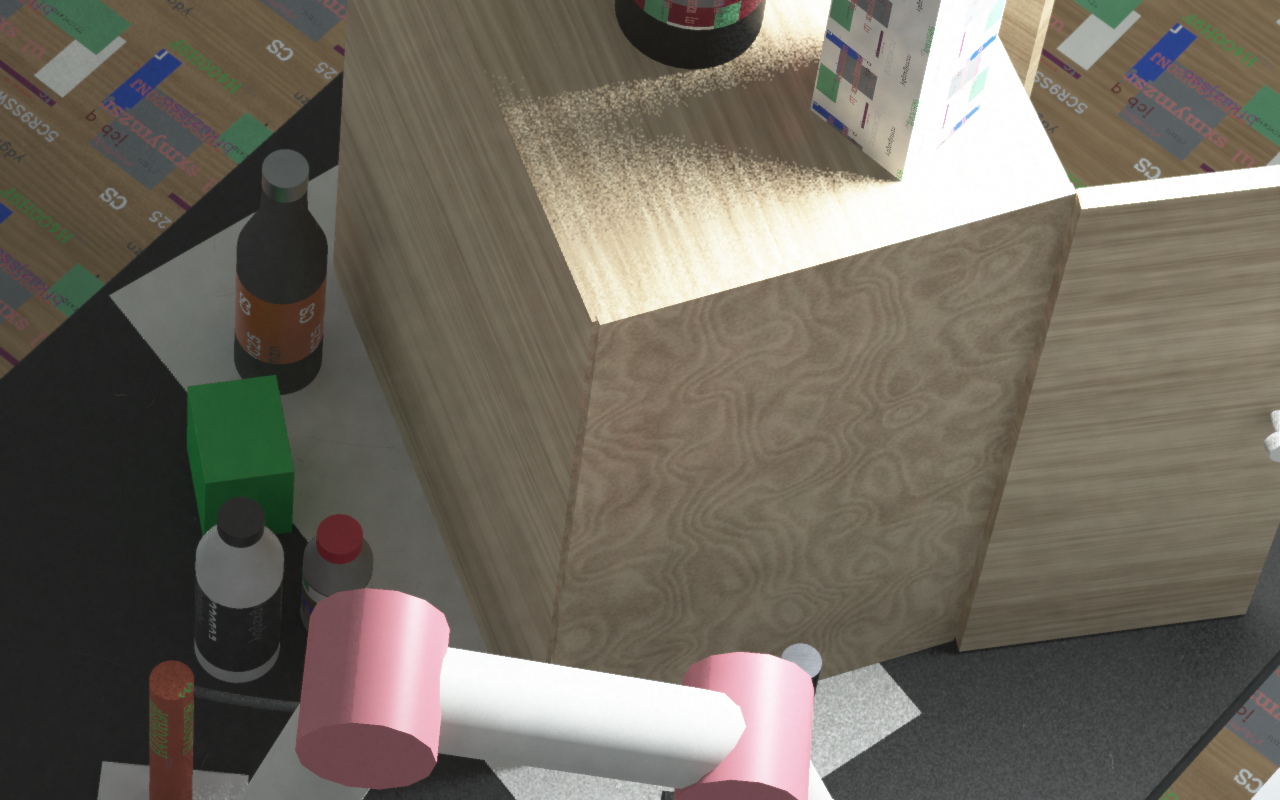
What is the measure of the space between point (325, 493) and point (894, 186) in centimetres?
63.2

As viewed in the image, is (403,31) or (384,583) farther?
(384,583)

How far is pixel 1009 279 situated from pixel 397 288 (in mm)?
503

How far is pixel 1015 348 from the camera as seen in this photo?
3.158m

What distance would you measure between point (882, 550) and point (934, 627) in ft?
0.471

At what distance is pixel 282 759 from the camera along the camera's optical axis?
2851 millimetres

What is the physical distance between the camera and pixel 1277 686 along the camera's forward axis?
454.8 centimetres

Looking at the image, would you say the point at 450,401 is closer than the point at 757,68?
No

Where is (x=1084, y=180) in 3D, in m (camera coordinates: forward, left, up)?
(4.810, -0.410, 0.202)

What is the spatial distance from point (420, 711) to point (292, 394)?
804mm

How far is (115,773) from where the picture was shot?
3.363 m

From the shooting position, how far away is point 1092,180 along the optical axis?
4811mm

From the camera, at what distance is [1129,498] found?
333.4cm

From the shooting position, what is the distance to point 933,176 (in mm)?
3020

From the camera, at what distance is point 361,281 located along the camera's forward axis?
11.534 ft

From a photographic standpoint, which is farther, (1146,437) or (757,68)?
(1146,437)

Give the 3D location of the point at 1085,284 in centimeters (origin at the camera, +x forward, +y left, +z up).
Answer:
(309.2, -26.4, 6.8)
